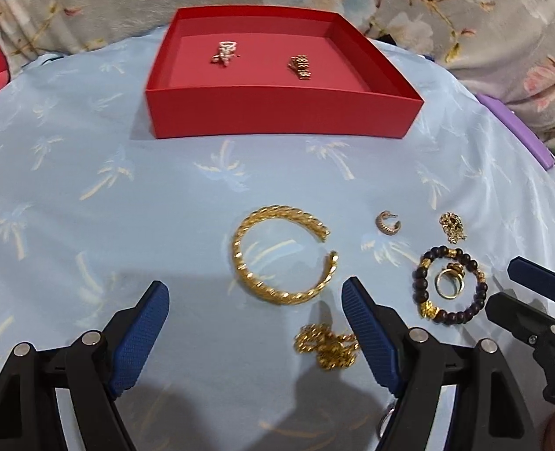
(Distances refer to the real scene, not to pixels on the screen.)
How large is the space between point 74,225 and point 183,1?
413 millimetres

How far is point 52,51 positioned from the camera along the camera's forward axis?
0.293 metres

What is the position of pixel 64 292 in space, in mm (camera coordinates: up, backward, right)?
(-39, -110, -115)

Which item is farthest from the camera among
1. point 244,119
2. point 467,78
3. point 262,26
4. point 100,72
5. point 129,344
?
point 467,78

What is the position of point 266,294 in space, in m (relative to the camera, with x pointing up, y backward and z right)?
(-0.034, -0.131, -0.005)

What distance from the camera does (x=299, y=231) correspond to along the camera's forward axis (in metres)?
0.163

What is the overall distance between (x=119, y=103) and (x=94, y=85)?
0.221 feet

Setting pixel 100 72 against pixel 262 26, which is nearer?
pixel 100 72

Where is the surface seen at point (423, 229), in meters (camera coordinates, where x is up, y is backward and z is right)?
(-0.004, -0.180, 0.108)

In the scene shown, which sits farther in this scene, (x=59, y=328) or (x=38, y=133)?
(x=38, y=133)

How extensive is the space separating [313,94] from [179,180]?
0.119m

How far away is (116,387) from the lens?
56 mm

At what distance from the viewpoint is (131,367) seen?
6.9 centimetres

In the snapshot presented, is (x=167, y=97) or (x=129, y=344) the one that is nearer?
(x=129, y=344)

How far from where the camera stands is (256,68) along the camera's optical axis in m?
0.276

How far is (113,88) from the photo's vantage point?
237mm

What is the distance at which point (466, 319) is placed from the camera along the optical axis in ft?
0.437

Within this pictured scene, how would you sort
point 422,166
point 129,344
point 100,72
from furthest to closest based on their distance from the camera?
point 100,72 > point 422,166 > point 129,344

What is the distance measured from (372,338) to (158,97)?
0.194 metres

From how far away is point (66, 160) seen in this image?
0.555 ft

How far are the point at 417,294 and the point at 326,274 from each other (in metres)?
0.059

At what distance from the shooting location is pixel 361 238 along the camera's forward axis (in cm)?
16.6

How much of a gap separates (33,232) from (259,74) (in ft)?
0.880
